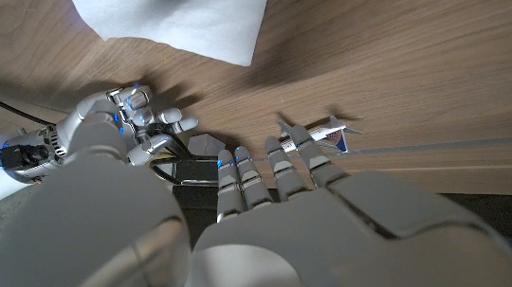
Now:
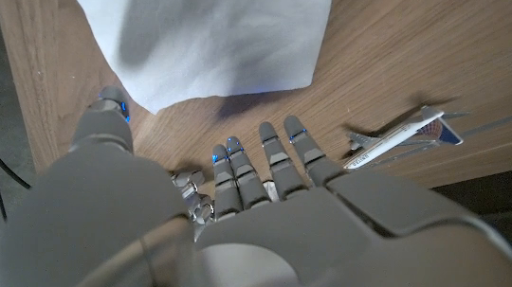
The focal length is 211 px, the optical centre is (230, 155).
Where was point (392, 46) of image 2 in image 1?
[315, 58]
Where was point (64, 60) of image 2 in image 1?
out of view
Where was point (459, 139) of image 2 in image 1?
[345, 149]
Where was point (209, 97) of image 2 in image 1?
[161, 43]
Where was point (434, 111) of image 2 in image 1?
[340, 123]
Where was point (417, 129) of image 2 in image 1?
[326, 133]
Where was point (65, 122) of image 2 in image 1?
[4, 13]
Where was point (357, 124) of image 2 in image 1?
[289, 116]
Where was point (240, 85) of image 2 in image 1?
[190, 43]
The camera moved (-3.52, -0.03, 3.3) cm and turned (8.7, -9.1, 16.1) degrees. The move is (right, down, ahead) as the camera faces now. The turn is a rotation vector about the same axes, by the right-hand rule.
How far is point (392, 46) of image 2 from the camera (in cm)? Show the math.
In image 1: (315, 58)
Lens distortion: small, but non-square pixels can throw off triangulation
Estimated depth ≈ 16.0 cm
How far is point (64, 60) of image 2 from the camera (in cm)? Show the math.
In image 1: out of view, so can't triangulate
Estimated depth ≈ 16.4 cm
